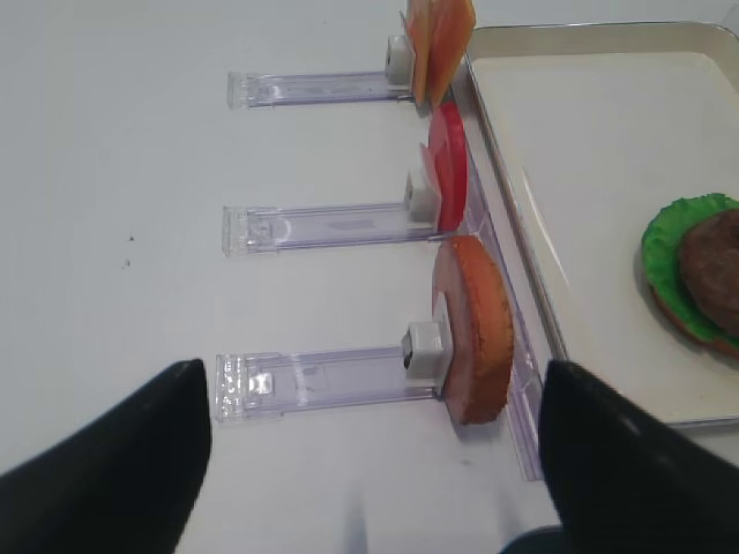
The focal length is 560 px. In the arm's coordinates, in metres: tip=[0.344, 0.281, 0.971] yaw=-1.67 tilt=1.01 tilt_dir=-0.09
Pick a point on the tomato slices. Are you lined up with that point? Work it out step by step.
Tomato slices: at (449, 172)
Going straight down, the gripper lands at: (372, 547)
Gap right in the image ≈ 0.048 m
Gap up in the image ≈ 0.193 m
Image right, in the arm's axes = (cos(yaw), sin(yaw)) = (cos(-1.67), sin(-1.67)) = (-0.099, -0.995)
Image up, in the arm's axes = (-sin(yaw), cos(yaw)) = (0.995, -0.099)
Move = gap right × image right + gap up × image up = 0.048 × (-0.099, -0.995) + 0.193 × (0.995, -0.099) = (0.187, -0.067) m
Target = tip + move = (0.344, 0.281) + (0.187, -0.067) = (0.531, 0.214) m
Length of the move = √(0.187² + (-0.067)²) = 0.199 m
Lined up (within 0.02 m)? 0.199 ≥ 0.02, so no
